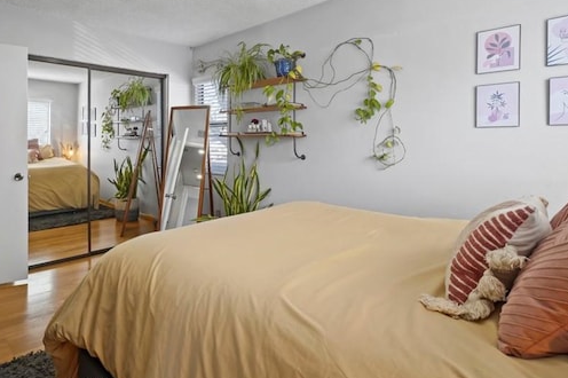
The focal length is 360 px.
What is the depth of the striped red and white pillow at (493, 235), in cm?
99.7
